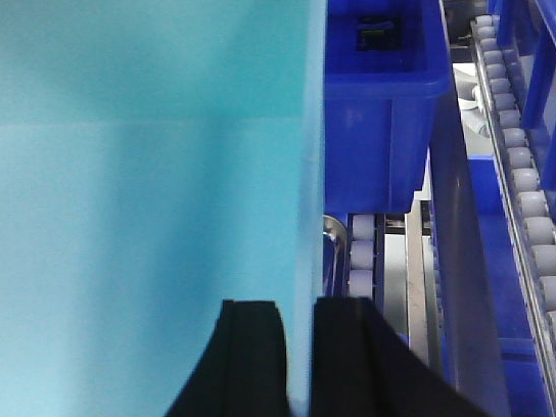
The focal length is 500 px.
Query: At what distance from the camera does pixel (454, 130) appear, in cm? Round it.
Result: 61 cm
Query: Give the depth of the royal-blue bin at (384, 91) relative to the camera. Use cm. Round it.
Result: 39 cm
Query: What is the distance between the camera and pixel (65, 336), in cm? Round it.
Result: 21 cm
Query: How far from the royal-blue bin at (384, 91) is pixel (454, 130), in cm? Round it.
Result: 26 cm
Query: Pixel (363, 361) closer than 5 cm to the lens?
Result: Nope
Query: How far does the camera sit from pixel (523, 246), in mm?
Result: 474 mm
